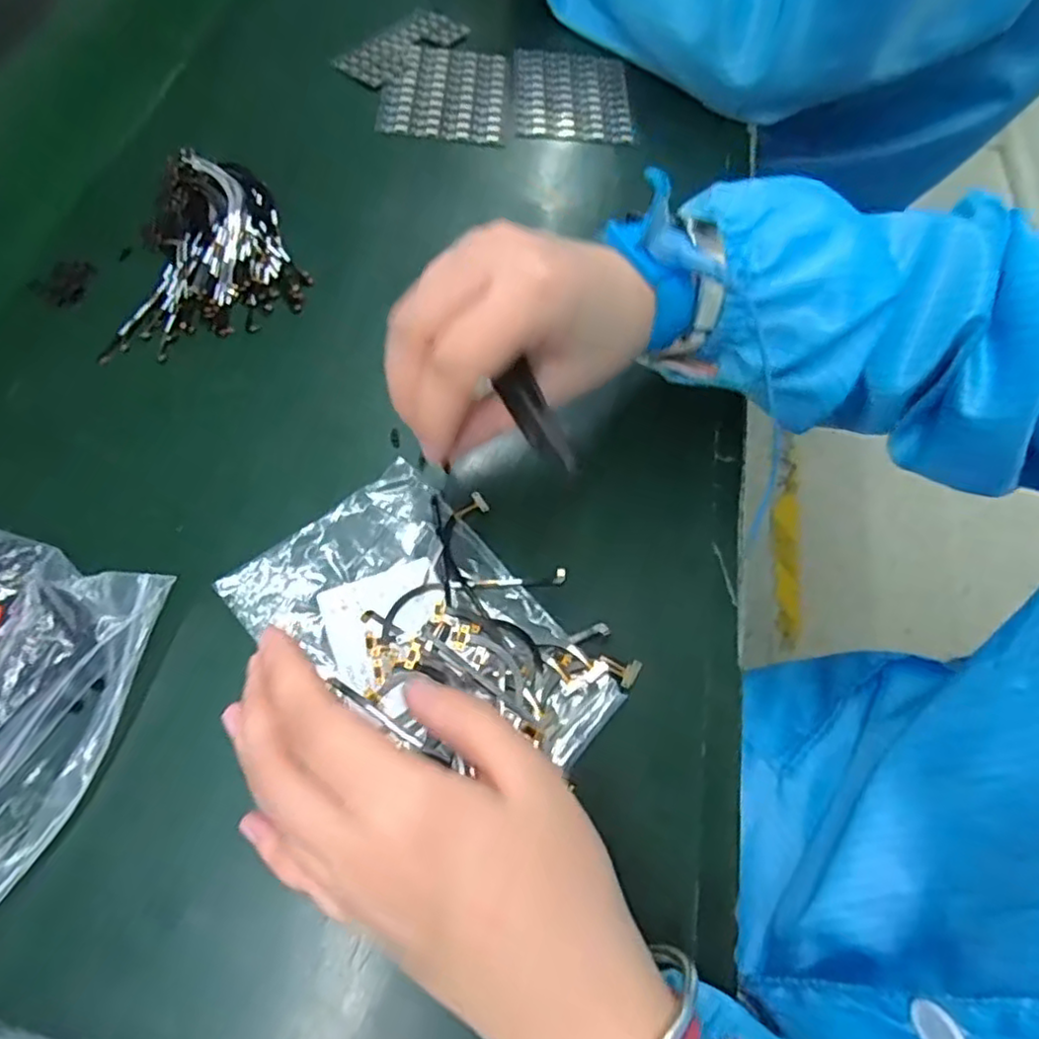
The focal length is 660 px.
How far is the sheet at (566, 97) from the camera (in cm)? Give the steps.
Endpoints: (511, 99), (629, 99)
True size: about 8.2 cm
Apparent size = 629 - 511 = 118 px
Depth = focal length * true size / apparent size = 660 * 8.2 / 118 = 45.9 cm
